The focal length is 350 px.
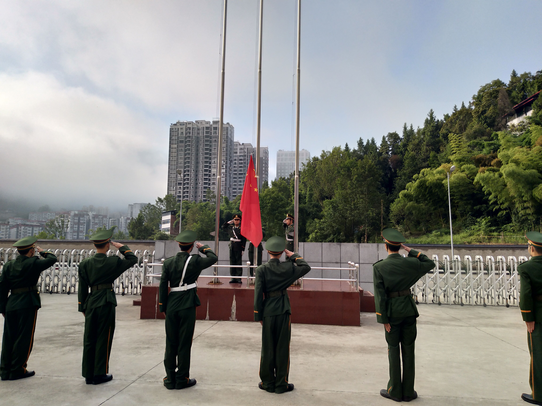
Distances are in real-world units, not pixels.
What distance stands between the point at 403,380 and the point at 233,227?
5.43 metres

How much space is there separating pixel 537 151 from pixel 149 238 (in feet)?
179

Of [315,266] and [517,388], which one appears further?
[315,266]

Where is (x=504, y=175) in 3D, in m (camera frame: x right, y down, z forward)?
(18.65, -2.18, 28.08)

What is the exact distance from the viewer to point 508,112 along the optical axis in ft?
144

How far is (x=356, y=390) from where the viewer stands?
370 cm

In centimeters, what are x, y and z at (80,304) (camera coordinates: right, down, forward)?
(-208, 111, 383)

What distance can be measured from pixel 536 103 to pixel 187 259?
4665 centimetres

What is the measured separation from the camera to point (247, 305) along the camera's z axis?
710 centimetres

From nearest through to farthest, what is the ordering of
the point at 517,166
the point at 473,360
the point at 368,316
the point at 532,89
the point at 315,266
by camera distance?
the point at 473,360 → the point at 368,316 → the point at 315,266 → the point at 517,166 → the point at 532,89

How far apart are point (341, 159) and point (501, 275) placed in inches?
1556

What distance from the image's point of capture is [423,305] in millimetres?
9562

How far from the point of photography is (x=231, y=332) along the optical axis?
619cm

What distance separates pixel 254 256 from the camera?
7984 millimetres

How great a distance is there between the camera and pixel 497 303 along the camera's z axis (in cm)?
963

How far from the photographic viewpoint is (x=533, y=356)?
345 cm

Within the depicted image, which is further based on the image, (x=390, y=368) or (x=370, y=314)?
(x=370, y=314)

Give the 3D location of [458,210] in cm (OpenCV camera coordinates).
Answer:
(1880, 79, 3519)

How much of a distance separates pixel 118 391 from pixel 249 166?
16.2 feet

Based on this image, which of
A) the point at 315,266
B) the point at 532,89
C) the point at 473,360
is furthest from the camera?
the point at 532,89

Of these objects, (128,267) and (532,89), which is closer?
(128,267)

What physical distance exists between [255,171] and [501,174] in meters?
31.2

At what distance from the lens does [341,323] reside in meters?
6.92
